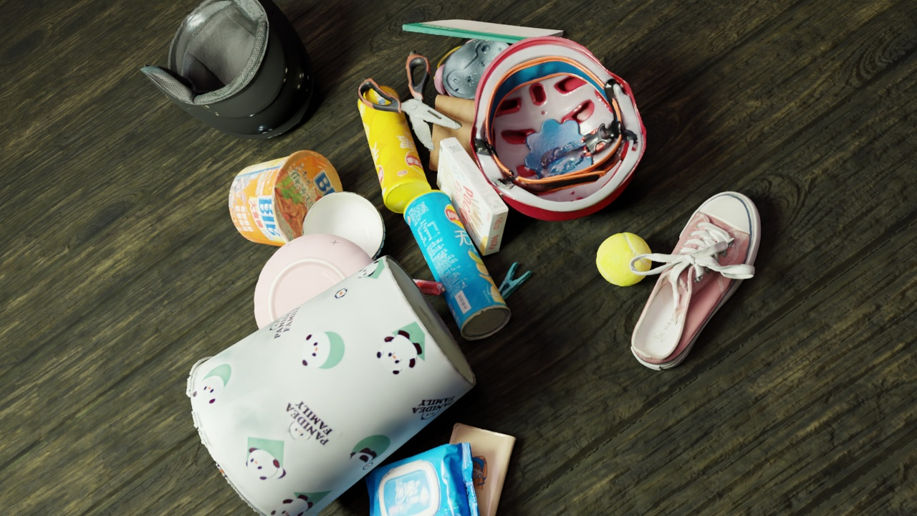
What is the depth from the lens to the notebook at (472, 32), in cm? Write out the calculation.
Edges: (420, 22), (560, 36)
True size across the line of sight ≈ 22.1 cm
Size in the image = √((560 − 420)² + (36 − 22)²) = 141 px
Focal length ≈ 660 px
Depth = focal length × true size / size in the image = 660 × 22.1 / 141 = 103.4 cm
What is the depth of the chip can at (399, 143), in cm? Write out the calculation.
Edges: (366, 89), (408, 205)
True size across the line of sight ≈ 19.0 cm
Size in the image = √((408 − 366)² + (205 − 89)²) = 123 px
Depth = focal length × true size / size in the image = 660 × 19.0 / 123 = 102.0 cm
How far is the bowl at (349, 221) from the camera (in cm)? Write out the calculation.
Edges: (307, 212), (385, 238)
True size across the line of sight ≈ 11.9 cm
Size in the image = √((385 − 307)² + (238 − 212)²) = 82 px
Depth = focal length × true size / size in the image = 660 × 11.9 / 82 = 95.8 cm
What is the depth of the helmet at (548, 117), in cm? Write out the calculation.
Edges: (558, 37), (558, 220)
True size across the line of sight ≈ 23.9 cm
Size in the image = 220 − 37 = 183 px
Depth = focal length × true size / size in the image = 660 × 23.9 / 183 = 86.2 cm
